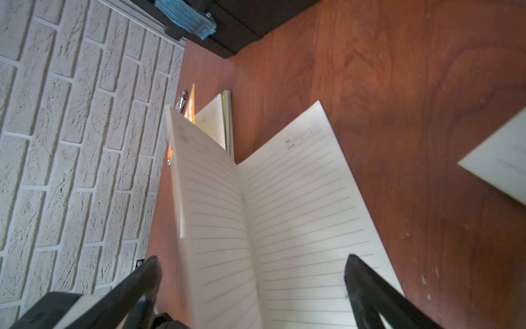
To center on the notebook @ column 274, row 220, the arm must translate right.
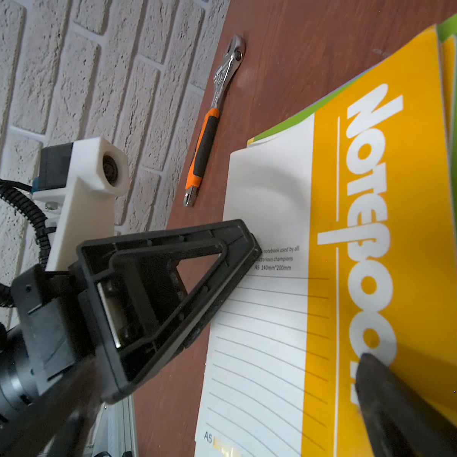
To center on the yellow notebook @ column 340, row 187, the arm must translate right.
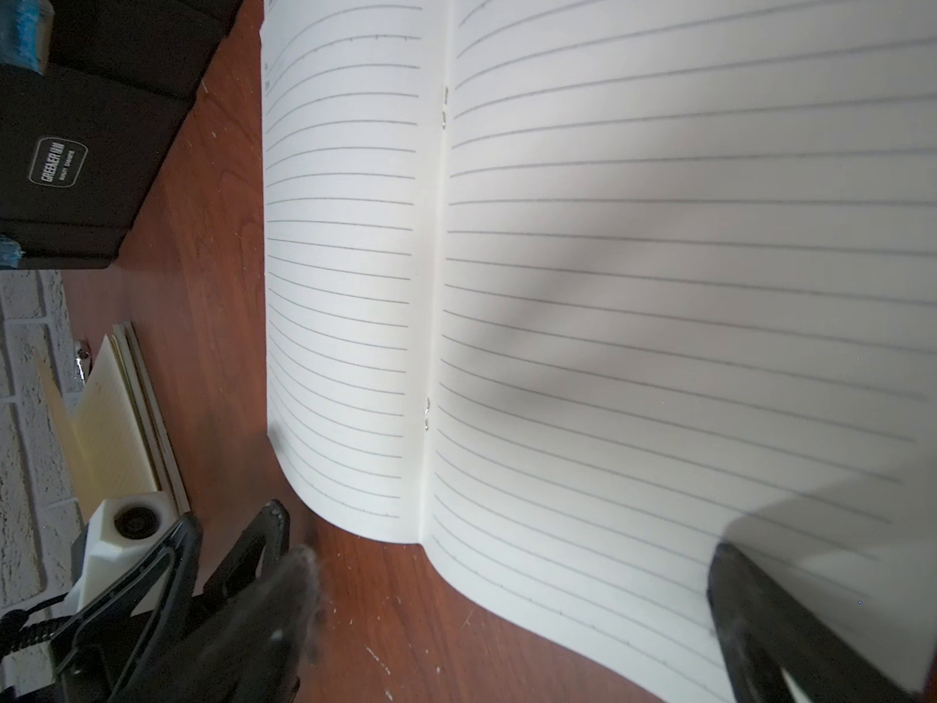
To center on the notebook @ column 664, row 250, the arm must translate right.
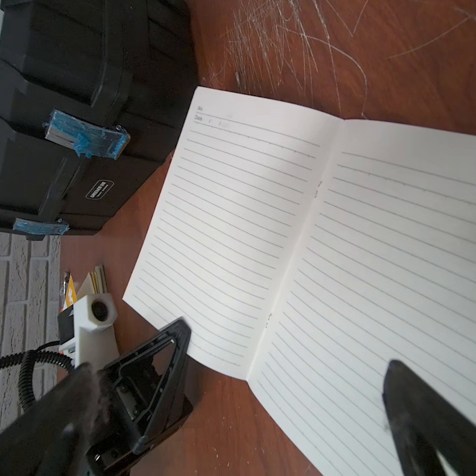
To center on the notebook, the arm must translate right.
